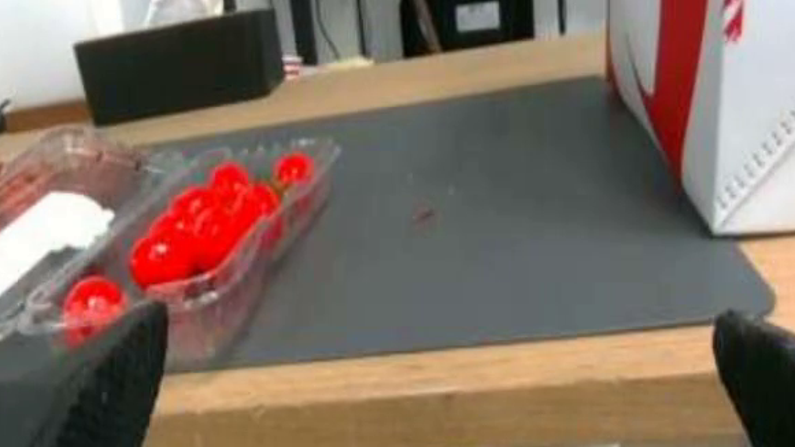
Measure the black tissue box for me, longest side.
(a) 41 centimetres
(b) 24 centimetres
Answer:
b
